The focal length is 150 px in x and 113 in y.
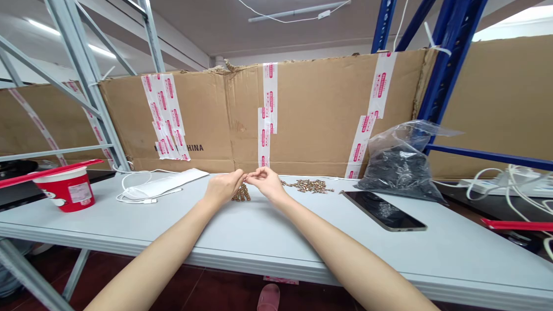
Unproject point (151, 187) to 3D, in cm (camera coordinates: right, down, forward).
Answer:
(-40.0, 13.7, 44.7)

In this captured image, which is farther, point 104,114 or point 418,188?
point 104,114

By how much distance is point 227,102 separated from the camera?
1.753 feet

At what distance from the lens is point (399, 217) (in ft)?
1.67

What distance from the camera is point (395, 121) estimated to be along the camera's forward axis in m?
0.53

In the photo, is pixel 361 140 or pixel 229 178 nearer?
pixel 229 178

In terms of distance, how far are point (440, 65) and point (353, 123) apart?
247 mm

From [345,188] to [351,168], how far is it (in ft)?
0.43

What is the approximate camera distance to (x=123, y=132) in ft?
1.95

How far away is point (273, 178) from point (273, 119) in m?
0.32

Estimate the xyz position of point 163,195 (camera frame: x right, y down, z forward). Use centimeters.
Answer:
(-33.2, 15.7, 41.2)

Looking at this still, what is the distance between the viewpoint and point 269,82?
1.636 feet

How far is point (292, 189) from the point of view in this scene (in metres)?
0.48

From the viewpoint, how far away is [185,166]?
630mm

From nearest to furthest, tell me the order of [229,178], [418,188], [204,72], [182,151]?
[229,178] < [418,188] < [204,72] < [182,151]

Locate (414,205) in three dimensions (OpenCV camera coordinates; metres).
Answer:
(0.322, 0.159, 0.399)

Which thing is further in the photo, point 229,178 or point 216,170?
point 216,170

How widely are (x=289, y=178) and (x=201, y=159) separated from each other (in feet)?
1.24

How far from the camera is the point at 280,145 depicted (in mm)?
573

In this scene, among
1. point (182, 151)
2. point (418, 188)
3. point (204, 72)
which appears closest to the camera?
point (418, 188)

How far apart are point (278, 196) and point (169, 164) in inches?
23.66

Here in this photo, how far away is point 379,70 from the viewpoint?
1.573 feet

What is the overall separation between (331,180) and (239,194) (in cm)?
32.1
